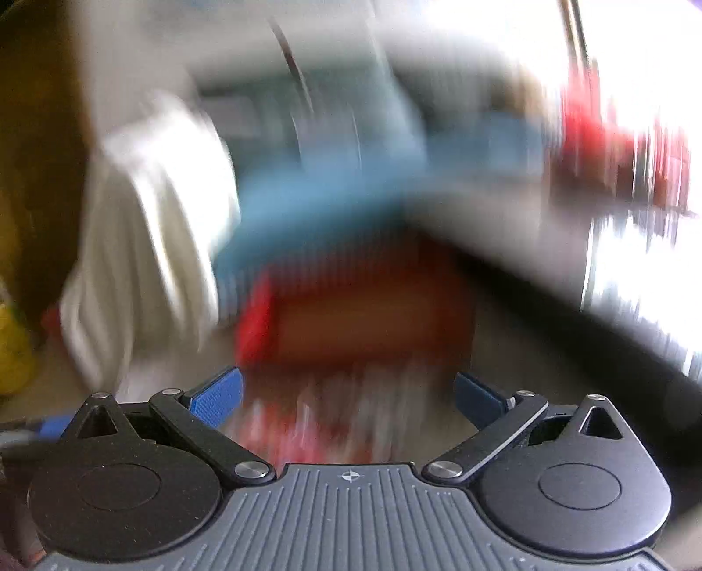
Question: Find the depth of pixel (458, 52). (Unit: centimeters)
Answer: It's about 109.4 cm away.

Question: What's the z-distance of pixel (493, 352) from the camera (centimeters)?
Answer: I'd estimate 36.8 cm.

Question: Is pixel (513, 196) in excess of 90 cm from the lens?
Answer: no

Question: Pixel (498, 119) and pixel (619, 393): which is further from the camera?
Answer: Pixel (498, 119) is farther.

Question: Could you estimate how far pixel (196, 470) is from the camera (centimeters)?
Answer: It's 5.4 cm away.

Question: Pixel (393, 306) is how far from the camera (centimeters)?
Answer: 48.6 cm, roughly.

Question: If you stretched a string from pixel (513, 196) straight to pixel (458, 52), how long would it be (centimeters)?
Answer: approx 117.4 cm

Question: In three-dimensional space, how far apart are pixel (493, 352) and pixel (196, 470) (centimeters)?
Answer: Best guess: 37.6 cm.

